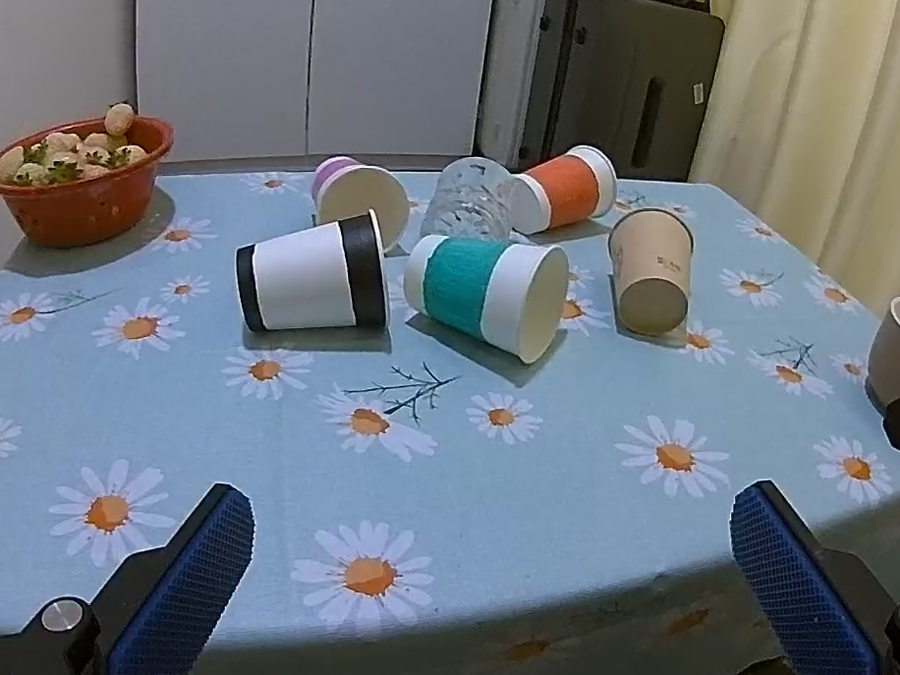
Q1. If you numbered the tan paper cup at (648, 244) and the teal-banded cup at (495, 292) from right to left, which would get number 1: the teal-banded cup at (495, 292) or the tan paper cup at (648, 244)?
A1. the tan paper cup

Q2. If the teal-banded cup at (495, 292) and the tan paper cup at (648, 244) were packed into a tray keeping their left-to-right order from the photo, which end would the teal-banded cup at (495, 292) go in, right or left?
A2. left

